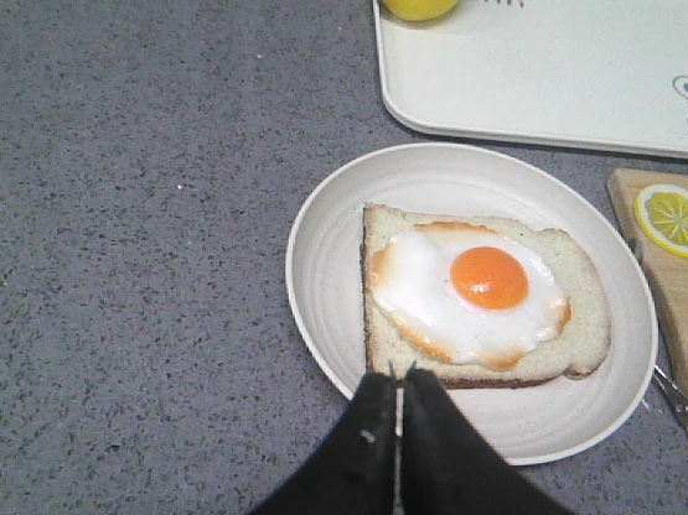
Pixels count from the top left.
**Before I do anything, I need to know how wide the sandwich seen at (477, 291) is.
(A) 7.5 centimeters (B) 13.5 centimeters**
(B) 13.5 centimeters

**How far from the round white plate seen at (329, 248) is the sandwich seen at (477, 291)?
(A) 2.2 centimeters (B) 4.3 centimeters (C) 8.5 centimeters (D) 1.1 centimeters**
(C) 8.5 centimeters

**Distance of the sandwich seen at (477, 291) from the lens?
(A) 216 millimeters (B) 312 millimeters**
(B) 312 millimeters

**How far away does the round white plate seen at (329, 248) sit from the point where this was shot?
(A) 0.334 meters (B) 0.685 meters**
(A) 0.334 meters

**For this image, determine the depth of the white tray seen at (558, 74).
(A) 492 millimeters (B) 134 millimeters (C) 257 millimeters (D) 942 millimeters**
(A) 492 millimeters

